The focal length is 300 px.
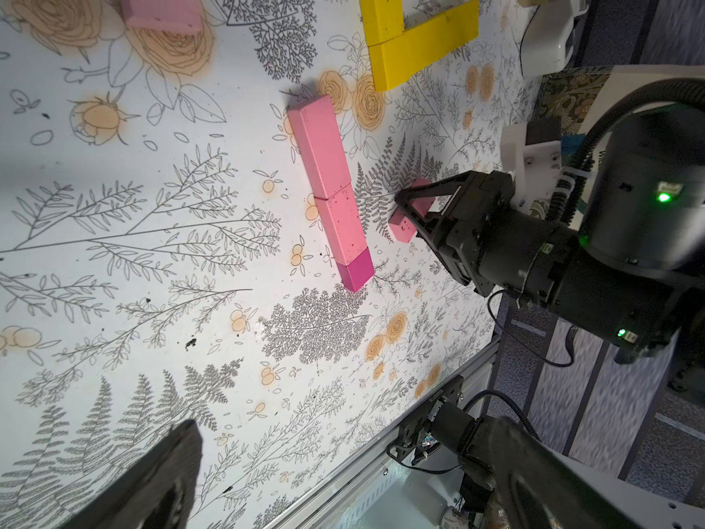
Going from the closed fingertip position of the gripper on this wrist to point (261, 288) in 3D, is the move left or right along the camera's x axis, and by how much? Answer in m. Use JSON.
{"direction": "left", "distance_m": 0.064}

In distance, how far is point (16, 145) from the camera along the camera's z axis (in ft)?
0.376

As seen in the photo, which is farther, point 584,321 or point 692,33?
point 692,33

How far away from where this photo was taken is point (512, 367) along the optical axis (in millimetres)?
737

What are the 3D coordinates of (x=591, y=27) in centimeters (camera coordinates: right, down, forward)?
(44.6, -41.5, 56.9)

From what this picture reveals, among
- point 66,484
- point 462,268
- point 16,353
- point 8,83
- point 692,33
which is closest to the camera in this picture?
point 8,83

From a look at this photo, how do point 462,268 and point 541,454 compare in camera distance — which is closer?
point 541,454

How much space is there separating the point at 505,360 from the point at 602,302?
645mm

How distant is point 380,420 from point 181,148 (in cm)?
38.1

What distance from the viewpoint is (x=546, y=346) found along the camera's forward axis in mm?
680

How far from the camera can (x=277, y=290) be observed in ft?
0.745

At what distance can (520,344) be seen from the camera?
0.716 meters

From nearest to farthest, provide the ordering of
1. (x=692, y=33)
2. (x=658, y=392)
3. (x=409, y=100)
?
(x=409, y=100) < (x=692, y=33) < (x=658, y=392)

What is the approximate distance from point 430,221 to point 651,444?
2.268 feet

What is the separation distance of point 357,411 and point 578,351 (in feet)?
1.782

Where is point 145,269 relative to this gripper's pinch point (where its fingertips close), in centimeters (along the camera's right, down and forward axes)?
(-11.1, -4.7, 6.4)

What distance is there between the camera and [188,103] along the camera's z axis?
154 mm

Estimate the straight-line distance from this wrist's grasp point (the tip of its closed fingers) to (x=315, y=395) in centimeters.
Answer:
21.4

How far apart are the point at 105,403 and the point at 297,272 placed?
0.451 feet

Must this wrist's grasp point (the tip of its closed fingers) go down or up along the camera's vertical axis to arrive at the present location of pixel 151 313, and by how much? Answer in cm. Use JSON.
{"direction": "up", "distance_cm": 2.4}

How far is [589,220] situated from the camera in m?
0.167

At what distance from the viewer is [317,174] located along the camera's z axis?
0.209 metres

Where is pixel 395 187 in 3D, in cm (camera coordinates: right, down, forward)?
(4.2, -7.1, 29.6)

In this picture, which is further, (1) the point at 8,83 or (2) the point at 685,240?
(2) the point at 685,240

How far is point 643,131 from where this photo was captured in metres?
0.150

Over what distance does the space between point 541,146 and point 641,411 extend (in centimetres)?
63.7

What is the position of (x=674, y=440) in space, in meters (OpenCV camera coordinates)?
(0.584, 0.299, 0.562)
